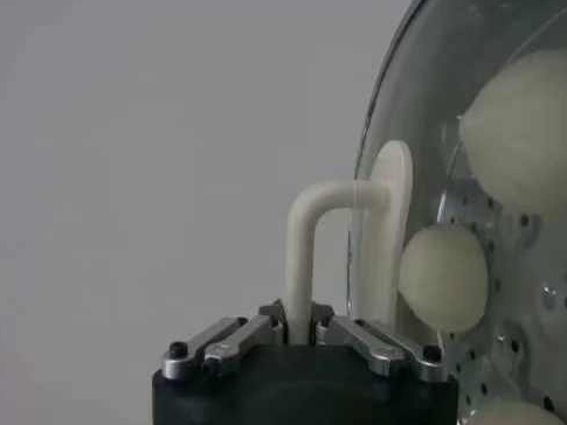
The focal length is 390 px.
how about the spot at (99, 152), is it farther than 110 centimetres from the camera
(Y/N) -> N
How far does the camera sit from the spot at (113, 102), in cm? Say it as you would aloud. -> Forty-nine centimetres
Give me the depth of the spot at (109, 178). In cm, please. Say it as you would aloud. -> Fifty-one centimetres
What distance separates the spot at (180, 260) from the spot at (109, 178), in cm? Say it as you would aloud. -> Fifteen centimetres
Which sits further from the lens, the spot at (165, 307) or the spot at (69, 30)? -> The spot at (165, 307)
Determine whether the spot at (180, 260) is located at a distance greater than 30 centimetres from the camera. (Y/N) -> Y
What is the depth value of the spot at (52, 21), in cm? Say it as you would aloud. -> Forty-six centimetres
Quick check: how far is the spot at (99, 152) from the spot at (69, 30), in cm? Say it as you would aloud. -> Fifteen centimetres
